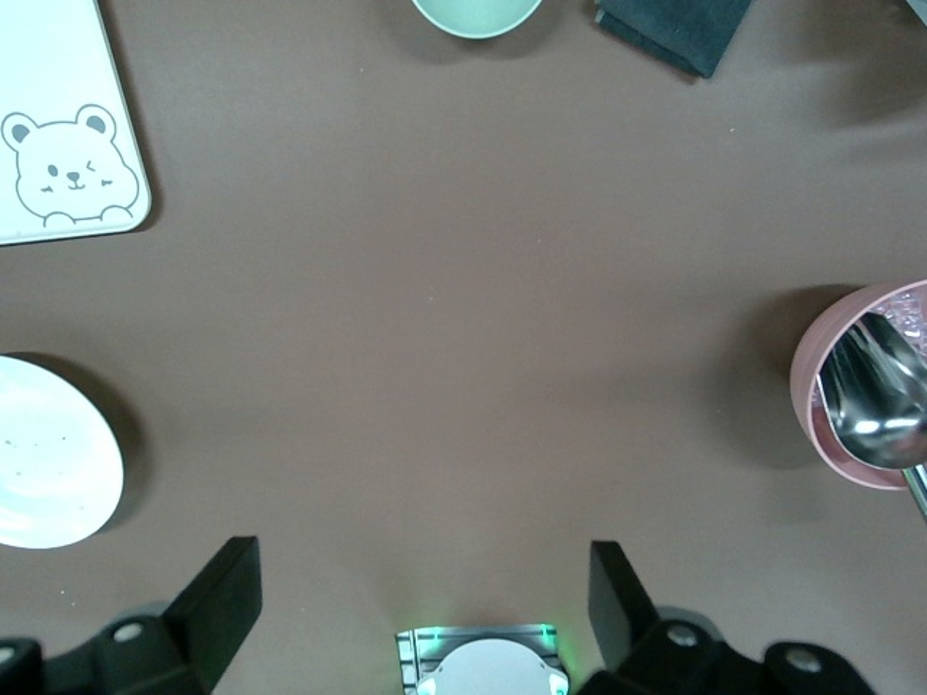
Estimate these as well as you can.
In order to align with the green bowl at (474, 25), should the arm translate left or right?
right
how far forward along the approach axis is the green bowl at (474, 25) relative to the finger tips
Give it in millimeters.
321 millimeters
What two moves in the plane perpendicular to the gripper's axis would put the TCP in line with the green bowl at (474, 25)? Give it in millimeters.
right by 20 millimeters, up by 287 millimeters
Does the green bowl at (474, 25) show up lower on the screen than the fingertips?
no
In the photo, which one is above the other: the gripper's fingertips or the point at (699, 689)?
the gripper's fingertips
